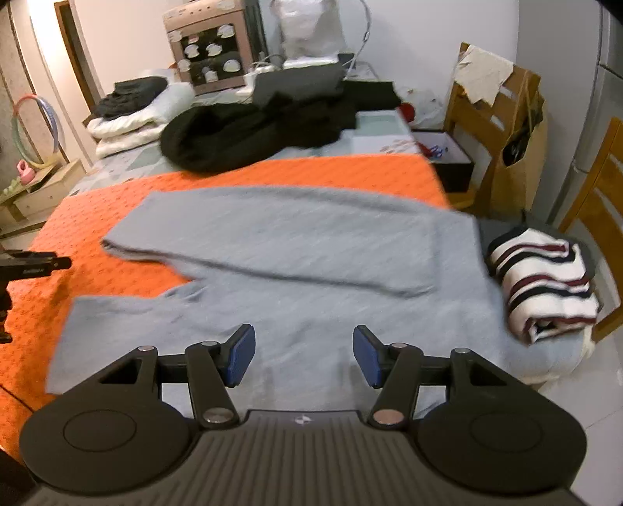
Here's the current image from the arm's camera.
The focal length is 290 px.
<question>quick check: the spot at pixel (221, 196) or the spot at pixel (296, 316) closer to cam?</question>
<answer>The spot at pixel (296, 316), I think.</answer>
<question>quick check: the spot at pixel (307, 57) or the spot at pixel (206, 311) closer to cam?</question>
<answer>The spot at pixel (206, 311), I think.</answer>
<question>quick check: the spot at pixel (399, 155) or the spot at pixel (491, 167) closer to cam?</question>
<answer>The spot at pixel (399, 155), I think.</answer>
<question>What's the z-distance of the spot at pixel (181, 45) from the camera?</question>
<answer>I'd say 0.681 meters.</answer>
